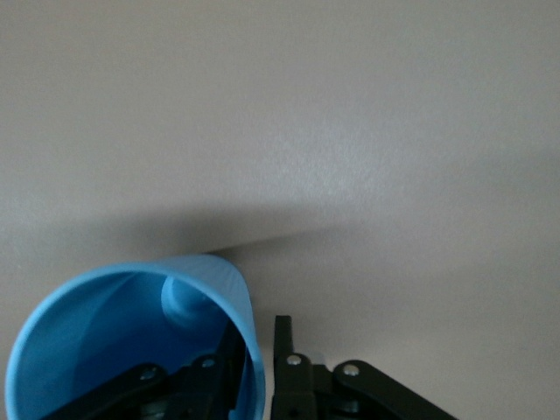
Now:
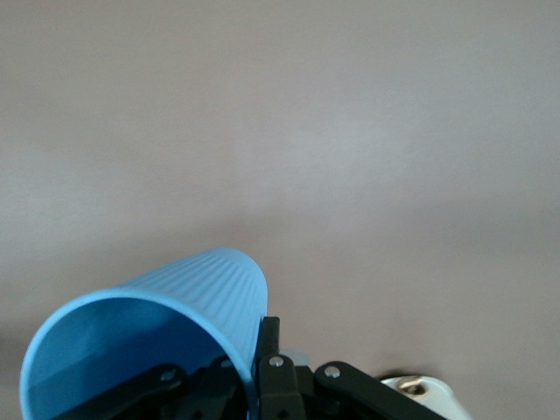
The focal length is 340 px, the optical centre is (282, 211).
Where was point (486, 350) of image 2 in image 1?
out of view
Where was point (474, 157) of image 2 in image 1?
[456, 262]
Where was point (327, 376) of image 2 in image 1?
on the gripper
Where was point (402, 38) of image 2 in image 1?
[308, 12]
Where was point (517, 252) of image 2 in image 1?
out of view
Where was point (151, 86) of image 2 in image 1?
out of view
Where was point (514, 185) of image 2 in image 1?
[534, 320]
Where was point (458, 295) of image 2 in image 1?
out of view
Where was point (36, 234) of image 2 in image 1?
out of view
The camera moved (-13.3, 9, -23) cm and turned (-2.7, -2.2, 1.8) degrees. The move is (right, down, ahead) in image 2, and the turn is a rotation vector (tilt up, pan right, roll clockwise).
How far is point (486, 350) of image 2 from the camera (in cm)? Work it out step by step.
Match in image 1: out of view, so can't triangulate
Depth ≈ 46.4 cm
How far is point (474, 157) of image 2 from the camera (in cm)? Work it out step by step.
Match in image 1: (456, 262)
Lens distortion: small
Corrected for the turn = (456, 262) rotated by (2.7, 2.2, -1.8) degrees = (473, 241)
Parallax in y = 241 − 157 = 84 px
Pixels from centre = 241 − 211 = 30 px
Depth = (focal length × move down − pixels from centre × move ahead) / parallax = (340 × 9 − 30 × (-23)) / 84 = (3060 − (-690)) / 84 = 3750 / 84 = 44.6 cm
